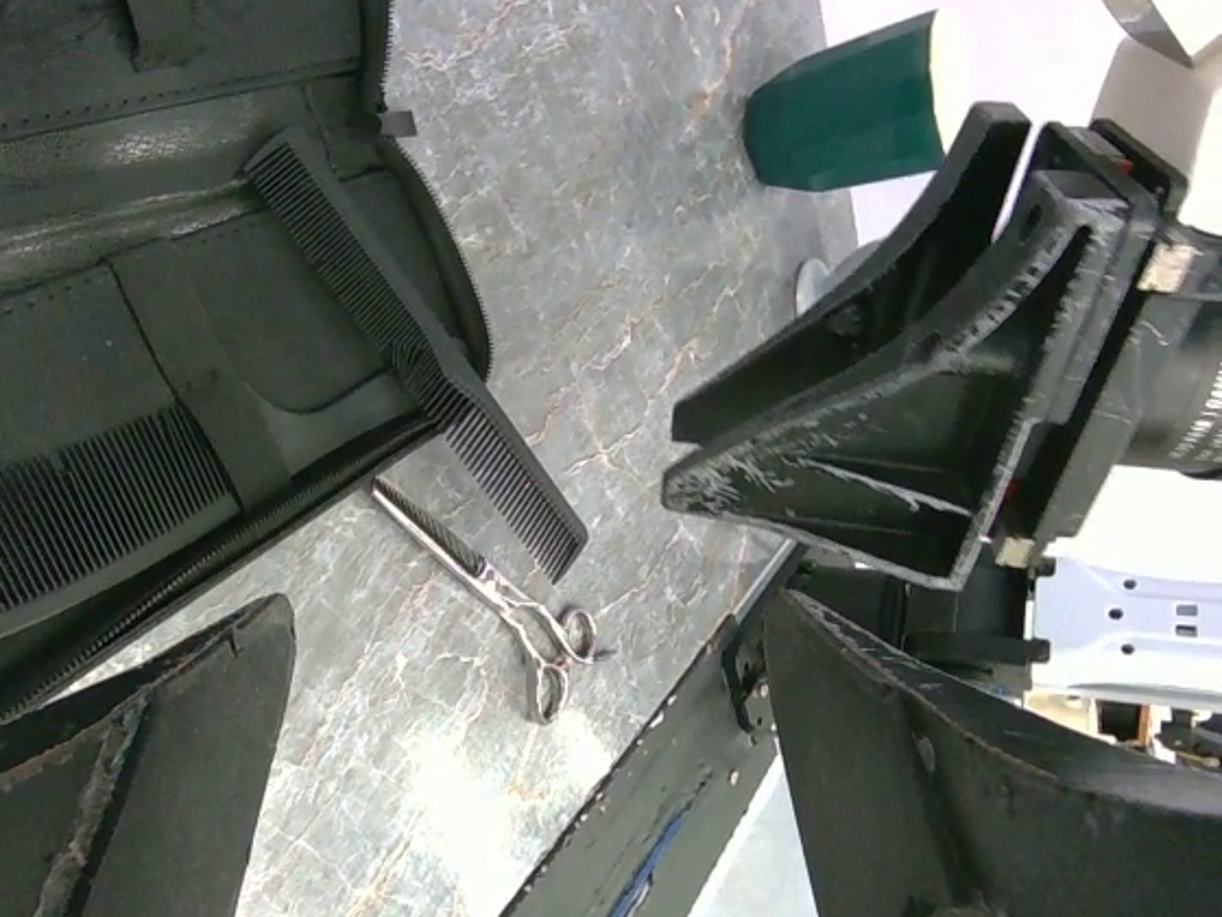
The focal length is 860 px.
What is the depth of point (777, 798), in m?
0.553
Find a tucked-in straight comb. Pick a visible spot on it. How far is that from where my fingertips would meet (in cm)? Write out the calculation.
Where the fingertips would meet: at (526, 612), depth ≈ 14.9 cm
Tucked-in straight comb: at (293, 175), depth ≈ 26.0 cm
Forward = object depth - fingertip depth = 26.0 - 14.9 = 11.1 cm
Right of the fingertips ≈ -7.3 cm
Down from the fingertips ≈ -11.9 cm
Total distance = sqrt(forward^2 + right^2 + down^2) = sqrt(11.1^2 + (-7.3)^2 + (-11.9)^2) = 17.8 cm
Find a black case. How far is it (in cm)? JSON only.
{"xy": [153, 295], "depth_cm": 22.8}
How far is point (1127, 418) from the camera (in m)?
0.188
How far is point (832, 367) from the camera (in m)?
0.246
